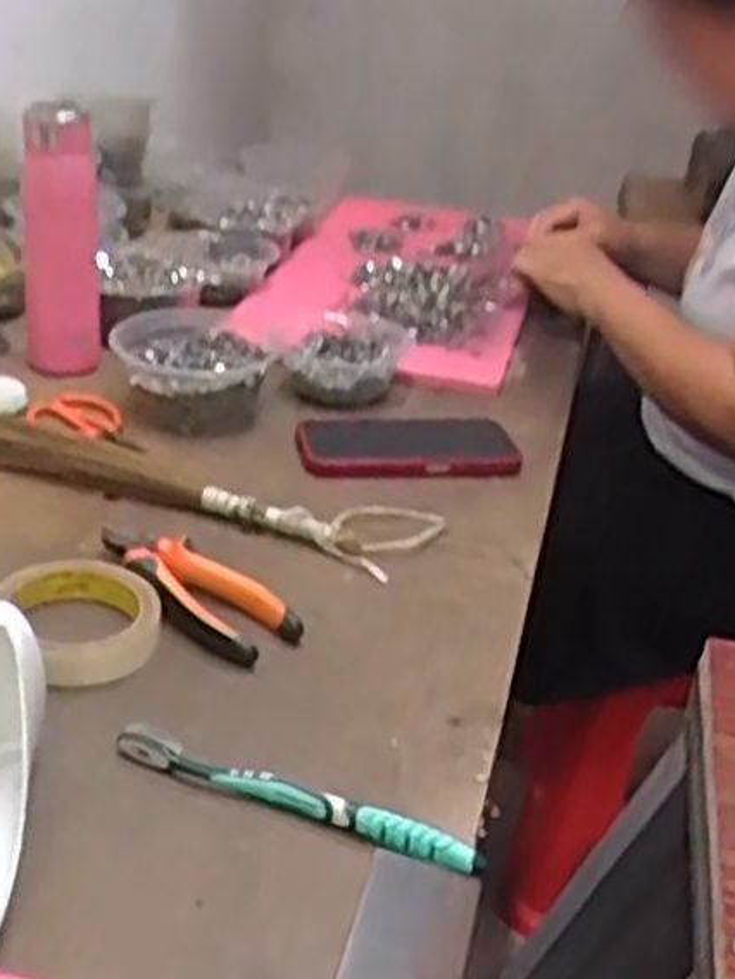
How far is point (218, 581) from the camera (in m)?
0.713
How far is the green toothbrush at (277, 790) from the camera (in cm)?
57.6
